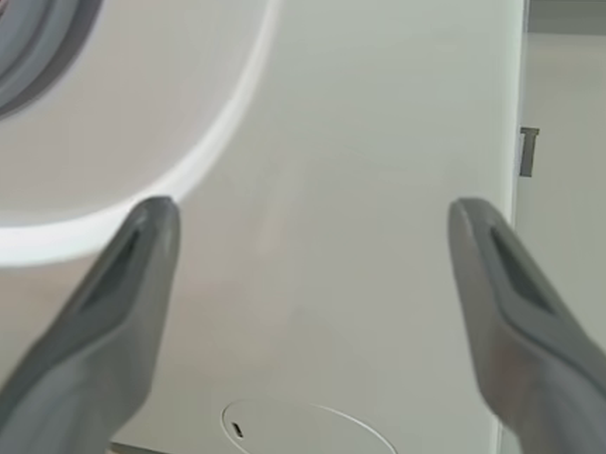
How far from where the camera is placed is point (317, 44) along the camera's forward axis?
8.41 inches

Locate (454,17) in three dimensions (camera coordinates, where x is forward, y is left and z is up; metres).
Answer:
(0.198, -0.043, 0.061)

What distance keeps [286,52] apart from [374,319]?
134 millimetres

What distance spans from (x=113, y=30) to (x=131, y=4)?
0.048 ft

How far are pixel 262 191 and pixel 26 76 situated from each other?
104 millimetres

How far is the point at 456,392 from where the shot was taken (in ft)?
1.085

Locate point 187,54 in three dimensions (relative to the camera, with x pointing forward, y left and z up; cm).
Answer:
(24.6, 4.2, 6.3)

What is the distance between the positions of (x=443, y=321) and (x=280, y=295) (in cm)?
7.1

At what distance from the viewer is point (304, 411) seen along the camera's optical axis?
37.4cm

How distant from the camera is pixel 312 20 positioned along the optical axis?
0.208 m

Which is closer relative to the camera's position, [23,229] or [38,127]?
[38,127]

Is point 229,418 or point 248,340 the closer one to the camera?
point 248,340

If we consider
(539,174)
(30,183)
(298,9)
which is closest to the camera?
(298,9)

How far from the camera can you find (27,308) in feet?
1.188

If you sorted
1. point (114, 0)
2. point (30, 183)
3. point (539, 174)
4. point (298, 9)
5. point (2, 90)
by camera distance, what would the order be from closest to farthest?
1. point (298, 9)
2. point (114, 0)
3. point (2, 90)
4. point (30, 183)
5. point (539, 174)

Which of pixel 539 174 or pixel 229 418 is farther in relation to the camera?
pixel 539 174

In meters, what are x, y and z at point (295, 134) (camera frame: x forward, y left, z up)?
(0.241, 0.003, 0.033)

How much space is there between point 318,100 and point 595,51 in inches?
26.07

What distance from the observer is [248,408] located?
1.264 feet

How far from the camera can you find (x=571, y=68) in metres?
0.770

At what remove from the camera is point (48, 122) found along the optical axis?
0.950 feet

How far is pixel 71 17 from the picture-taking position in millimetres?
244

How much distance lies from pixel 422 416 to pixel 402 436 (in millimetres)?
25
